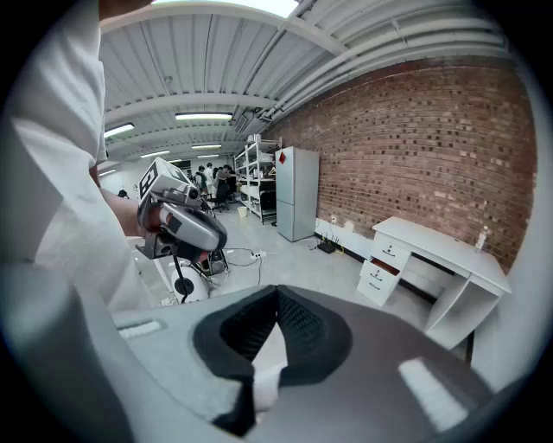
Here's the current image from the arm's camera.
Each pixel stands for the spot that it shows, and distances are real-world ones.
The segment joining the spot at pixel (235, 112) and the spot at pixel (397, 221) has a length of 13.7 ft.
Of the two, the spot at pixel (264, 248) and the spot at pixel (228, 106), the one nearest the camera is the spot at pixel (264, 248).
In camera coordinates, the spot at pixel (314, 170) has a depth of 6.8 ft.
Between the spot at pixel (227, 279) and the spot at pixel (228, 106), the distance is 12.2 ft.
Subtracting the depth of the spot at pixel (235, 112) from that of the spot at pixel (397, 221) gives -5.9 ft.
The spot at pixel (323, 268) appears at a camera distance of 5.3 ft.
